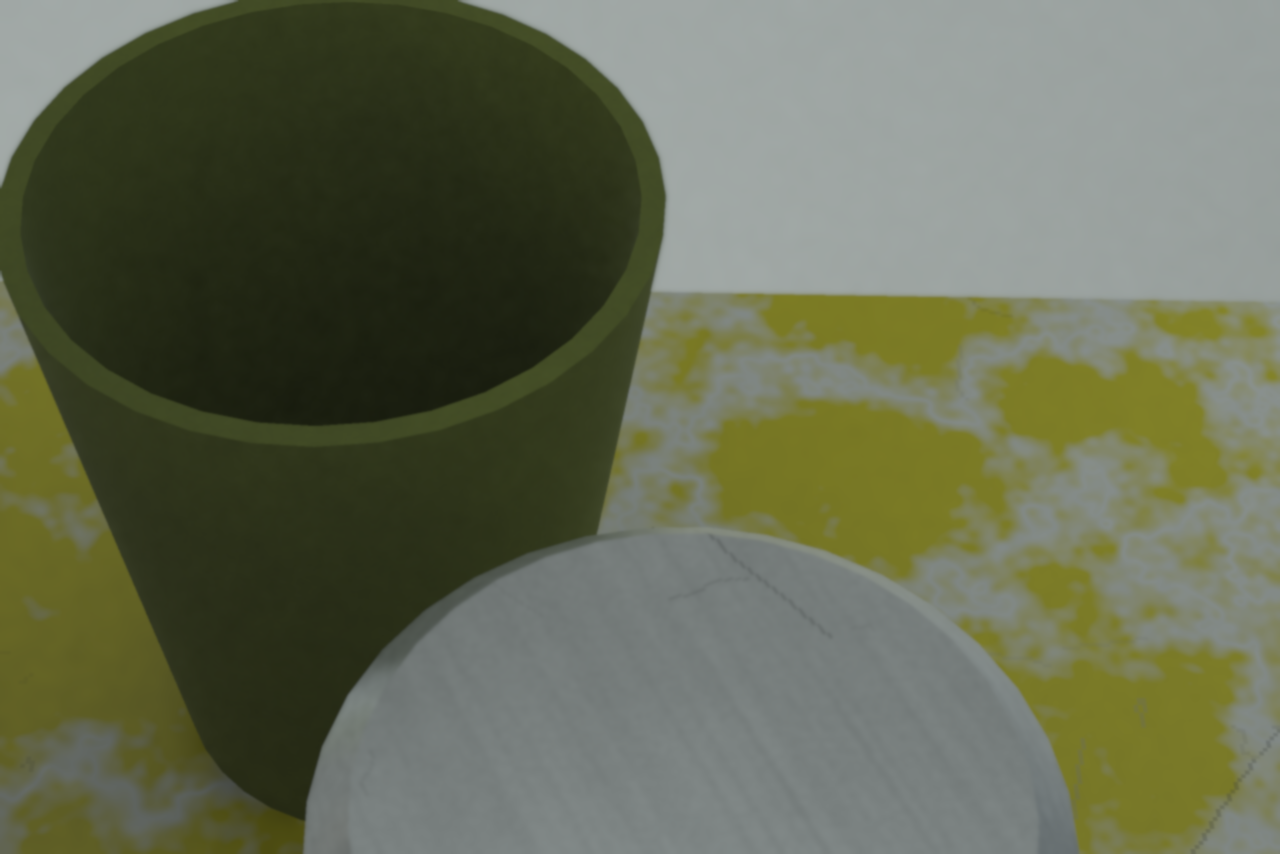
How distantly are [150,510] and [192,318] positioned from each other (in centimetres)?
5.5

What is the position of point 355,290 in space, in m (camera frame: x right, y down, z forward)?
(-0.040, -0.019, 0.346)

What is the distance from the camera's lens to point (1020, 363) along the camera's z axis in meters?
0.408

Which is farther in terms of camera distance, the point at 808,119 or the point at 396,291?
the point at 808,119

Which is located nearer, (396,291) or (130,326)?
(130,326)

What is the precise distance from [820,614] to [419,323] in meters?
0.143

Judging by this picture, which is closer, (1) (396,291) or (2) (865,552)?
(1) (396,291)

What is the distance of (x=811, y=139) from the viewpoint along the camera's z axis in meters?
1.364

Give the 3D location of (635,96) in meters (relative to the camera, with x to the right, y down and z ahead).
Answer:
(-0.003, -0.188, 1.385)

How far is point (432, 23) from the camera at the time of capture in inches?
12.43

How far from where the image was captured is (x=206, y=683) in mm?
322

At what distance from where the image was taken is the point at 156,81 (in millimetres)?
311

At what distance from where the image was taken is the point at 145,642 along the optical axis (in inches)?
14.35

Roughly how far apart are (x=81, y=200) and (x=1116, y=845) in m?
0.168

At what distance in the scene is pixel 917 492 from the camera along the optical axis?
0.388 m

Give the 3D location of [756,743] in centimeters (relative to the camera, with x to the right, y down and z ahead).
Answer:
(1.0, 2.7, 20.9)

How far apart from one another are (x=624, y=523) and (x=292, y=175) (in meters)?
0.084

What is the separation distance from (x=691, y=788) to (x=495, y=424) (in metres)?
0.075

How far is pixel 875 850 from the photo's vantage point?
0.202 m

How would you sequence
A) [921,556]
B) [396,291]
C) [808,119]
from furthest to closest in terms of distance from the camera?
1. [808,119]
2. [921,556]
3. [396,291]

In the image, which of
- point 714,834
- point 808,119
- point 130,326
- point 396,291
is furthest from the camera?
point 808,119

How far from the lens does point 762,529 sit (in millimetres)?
382

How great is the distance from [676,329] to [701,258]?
0.891m
